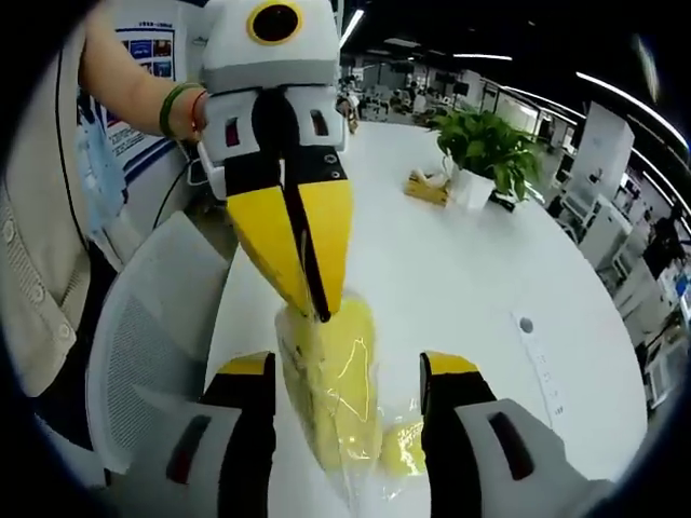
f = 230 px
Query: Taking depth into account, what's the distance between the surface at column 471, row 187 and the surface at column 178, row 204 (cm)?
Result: 236.7 cm
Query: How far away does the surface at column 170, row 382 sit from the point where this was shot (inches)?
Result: 9.3 in
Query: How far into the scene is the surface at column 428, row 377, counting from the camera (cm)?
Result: 8.4 cm
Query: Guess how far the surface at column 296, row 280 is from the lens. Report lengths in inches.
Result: 2.8 in
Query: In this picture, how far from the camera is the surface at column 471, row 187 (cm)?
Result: 58.6 cm
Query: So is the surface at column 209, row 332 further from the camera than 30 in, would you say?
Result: no
